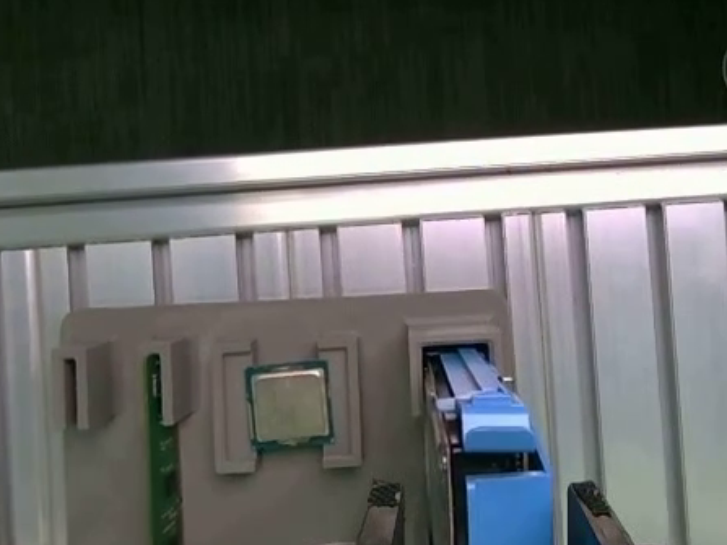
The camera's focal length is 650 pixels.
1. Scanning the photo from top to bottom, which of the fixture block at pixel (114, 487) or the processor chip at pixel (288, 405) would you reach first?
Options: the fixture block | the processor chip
the processor chip
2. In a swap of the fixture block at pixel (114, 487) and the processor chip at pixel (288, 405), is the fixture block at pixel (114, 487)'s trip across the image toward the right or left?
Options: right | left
right
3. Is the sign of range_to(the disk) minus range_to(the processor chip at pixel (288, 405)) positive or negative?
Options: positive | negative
negative
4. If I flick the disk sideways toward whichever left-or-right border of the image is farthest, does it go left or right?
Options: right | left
left
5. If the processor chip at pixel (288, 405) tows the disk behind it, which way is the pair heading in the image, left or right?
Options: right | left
left
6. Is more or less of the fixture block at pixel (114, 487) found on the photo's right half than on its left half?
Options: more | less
less
